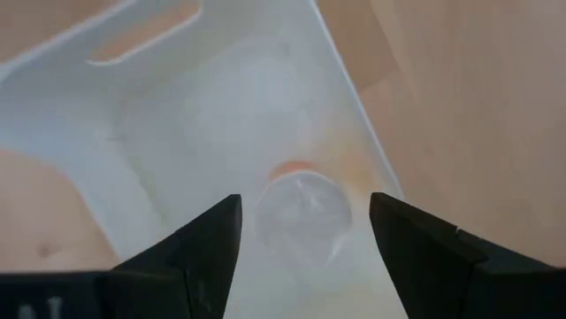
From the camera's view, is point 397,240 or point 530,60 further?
point 530,60

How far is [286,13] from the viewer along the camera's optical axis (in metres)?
0.187

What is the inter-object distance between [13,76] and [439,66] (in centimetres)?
28.7

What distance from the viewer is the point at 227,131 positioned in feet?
0.640

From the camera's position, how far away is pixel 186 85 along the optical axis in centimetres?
19.2

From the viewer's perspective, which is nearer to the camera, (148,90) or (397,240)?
(397,240)

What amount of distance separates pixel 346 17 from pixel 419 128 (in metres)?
0.090

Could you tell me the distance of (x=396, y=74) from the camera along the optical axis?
19.2 cm

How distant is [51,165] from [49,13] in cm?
10.2

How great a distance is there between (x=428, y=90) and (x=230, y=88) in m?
0.134

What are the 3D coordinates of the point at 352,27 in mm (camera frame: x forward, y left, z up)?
(189, -47, 88)

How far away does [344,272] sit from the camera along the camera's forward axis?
205 millimetres

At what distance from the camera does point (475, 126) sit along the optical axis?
19.5cm

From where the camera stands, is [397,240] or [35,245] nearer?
[397,240]

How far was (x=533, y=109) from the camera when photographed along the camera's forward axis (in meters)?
0.194

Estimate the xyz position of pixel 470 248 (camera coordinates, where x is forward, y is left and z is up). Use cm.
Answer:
(6.6, -4.4, -2.1)

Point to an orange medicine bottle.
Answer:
[304,220]

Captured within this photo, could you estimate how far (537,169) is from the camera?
19.7 cm
